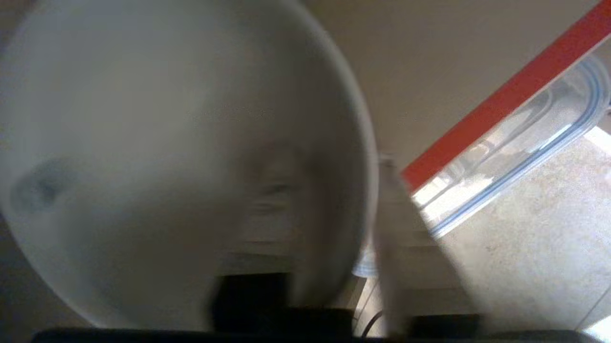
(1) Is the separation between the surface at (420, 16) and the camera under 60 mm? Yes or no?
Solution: no
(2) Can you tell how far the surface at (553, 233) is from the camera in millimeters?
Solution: 534
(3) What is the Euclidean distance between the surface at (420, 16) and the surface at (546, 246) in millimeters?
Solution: 603
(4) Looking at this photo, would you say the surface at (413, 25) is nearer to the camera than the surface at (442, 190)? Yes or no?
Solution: yes
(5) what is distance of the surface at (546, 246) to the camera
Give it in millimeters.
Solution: 542
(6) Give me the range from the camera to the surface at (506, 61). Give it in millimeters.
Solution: 108
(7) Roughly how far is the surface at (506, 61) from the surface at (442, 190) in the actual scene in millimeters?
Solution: 219
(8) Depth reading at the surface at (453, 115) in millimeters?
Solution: 119
